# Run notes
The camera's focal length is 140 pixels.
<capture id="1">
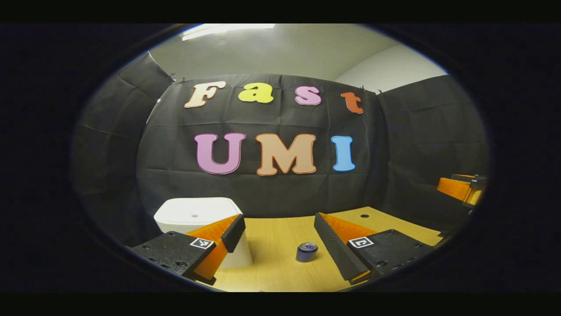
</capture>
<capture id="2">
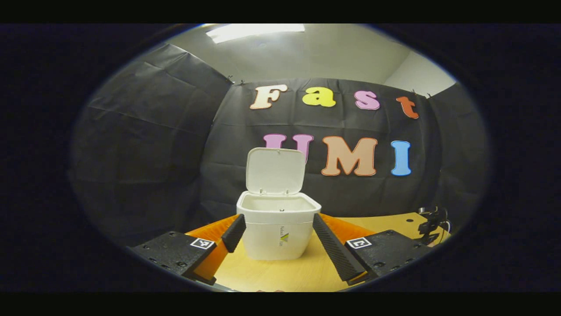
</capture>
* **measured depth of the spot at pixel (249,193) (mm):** 422
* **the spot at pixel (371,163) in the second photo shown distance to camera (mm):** 717
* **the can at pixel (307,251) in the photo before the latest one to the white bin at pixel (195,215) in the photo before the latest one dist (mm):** 355
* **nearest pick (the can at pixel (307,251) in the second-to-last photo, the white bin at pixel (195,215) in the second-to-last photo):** white bin
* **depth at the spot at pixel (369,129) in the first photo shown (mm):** 829
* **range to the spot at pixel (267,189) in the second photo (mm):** 449
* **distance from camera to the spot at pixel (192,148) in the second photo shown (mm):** 843
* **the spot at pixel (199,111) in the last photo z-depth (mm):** 851
